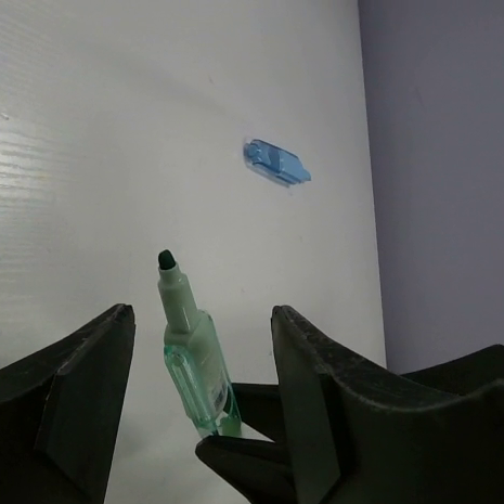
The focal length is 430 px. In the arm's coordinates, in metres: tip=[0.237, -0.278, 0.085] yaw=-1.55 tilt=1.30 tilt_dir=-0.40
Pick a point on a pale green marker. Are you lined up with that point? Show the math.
Pale green marker: at (192, 352)
Spot straight below the gripper: (186, 313)
Gap right in the picture ≈ 0.007 m
Gap up in the picture ≈ -0.014 m
Picture right, in the arm's axes = (cos(yaw), sin(yaw)) = (cos(-1.55), sin(-1.55)) = (0.021, -1.000)
Picture up, in the arm's axes = (-sin(yaw), cos(yaw)) = (1.000, 0.021)
Move = gap right * picture right + gap up * picture up = 0.007 * (0.021, -1.000) + (-0.014) * (1.000, 0.021) = (-0.014, -0.007) m
Target = tip + move = (0.237, -0.278) + (-0.014, -0.007) = (0.223, -0.285) m
Distance to move = sqrt((-0.014)^2 + (-0.007)^2) = 0.016 m
Lined up (within 0.02 m)? 0.016 < 0.02, so yes
